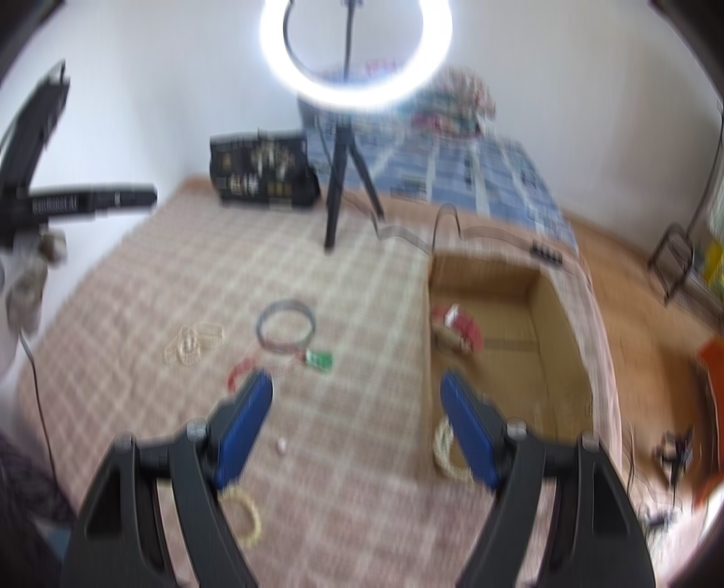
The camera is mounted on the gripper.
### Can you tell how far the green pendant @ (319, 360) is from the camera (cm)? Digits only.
29.4

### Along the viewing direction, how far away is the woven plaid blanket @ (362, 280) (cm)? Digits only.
38.0

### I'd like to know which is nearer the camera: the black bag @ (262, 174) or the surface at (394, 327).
surface at (394, 327)

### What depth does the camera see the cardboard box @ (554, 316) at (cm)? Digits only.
27.7

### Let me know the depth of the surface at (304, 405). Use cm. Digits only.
26.1

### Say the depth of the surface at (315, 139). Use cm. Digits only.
90.6

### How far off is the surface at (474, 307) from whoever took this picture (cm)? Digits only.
34.2

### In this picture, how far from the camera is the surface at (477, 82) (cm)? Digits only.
71.2

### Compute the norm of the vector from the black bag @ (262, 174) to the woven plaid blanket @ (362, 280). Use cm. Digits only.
30.3

